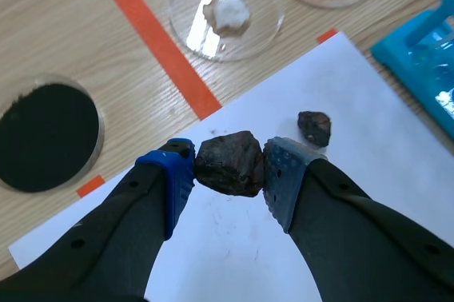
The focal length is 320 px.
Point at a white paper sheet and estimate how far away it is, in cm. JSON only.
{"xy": [231, 277], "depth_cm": 20.7}
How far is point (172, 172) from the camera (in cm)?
11.0
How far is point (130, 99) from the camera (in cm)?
23.7
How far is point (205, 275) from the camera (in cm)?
20.7
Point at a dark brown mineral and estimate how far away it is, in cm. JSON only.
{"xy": [314, 124], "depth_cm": 21.2}
